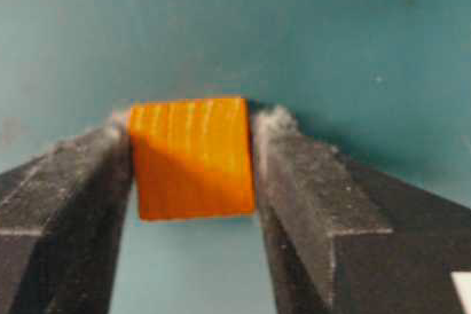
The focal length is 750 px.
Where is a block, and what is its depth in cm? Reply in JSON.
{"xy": [189, 156], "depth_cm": 17.0}
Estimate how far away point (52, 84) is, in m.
0.17
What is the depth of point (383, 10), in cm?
17.4
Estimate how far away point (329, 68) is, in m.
0.17
